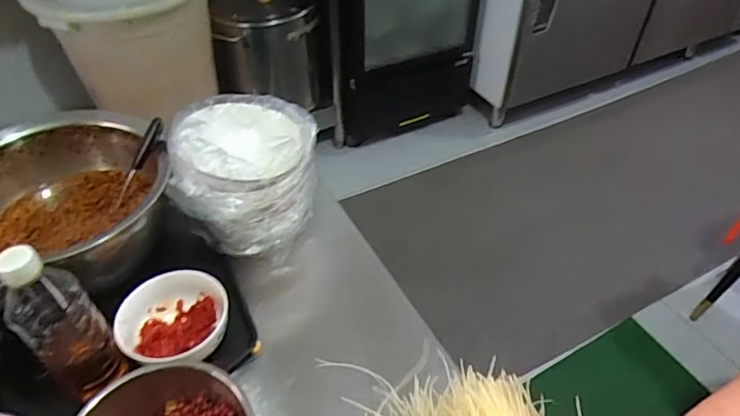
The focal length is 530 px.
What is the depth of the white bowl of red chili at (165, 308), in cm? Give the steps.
Endpoints: (114, 316), (228, 316)
Actual size ~ 13.8 cm
Size in pixels = 228 - 114 = 114 px
Depth = focal length * actual size / size in pixels = 530 * 13.8 / 114 = 64.2 cm
